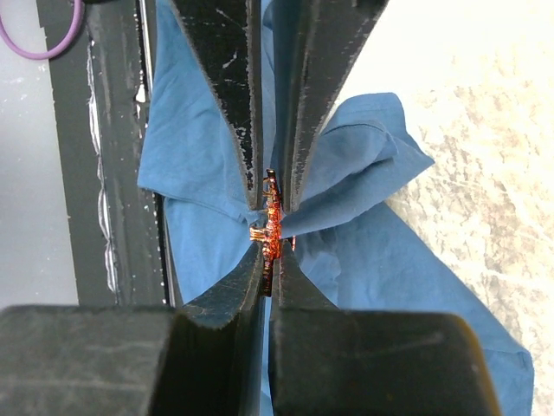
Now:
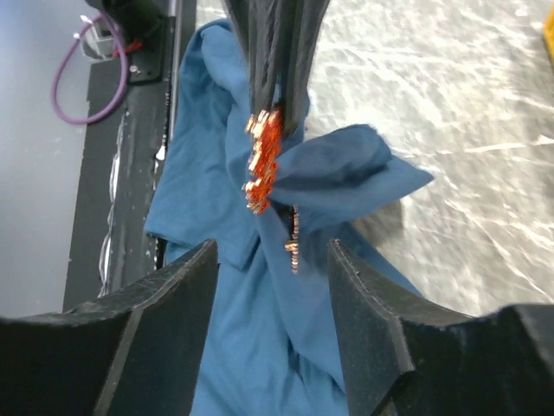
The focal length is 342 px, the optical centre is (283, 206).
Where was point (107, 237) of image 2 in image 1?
[102, 192]
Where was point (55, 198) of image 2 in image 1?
[37, 151]
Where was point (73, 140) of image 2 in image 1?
[37, 81]
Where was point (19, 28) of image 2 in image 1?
out of view
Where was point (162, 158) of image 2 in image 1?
[143, 100]
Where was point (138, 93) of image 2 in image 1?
[99, 14]
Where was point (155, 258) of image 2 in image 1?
[154, 213]
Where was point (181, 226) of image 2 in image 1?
[176, 181]
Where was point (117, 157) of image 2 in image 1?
[92, 101]
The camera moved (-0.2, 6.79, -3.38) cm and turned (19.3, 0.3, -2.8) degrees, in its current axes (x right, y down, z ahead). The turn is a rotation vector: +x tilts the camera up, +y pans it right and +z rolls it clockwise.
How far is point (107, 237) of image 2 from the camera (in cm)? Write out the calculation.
Match in image 1: (102, 192)
Lens distortion: small
Without the rotation = (102, 192) rotated by (-19.3, -0.3, 2.8) degrees = (90, 301)
Parallax in y = 301 - 237 = 64 px
Pixels from centre = 301 - 206 = 95 px
Depth = (focal length * move down - pixels from centre * move ahead) / parallax = (342 * 6.79 - 95 * (-3.38)) / 64 = (2322.18 - (-321.1)) / 64 = 2643.28 / 64 = 41.3 cm
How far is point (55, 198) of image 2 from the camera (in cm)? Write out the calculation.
Match in image 1: (37, 151)
Lens distortion: small
Without the rotation = (37, 151) rotated by (-19.3, -0.3, 2.8) degrees = (35, 255)
Parallax in y = 255 - 198 = 57 px
Pixels from centre = 255 - 206 = 49 px
Depth = (focal length * move down - pixels from centre * move ahead) / parallax = (342 * 6.79 - 49 * (-3.38)) / 57 = (2322.18 - (-165.62)) / 57 = 2487.8 / 57 = 43.6 cm
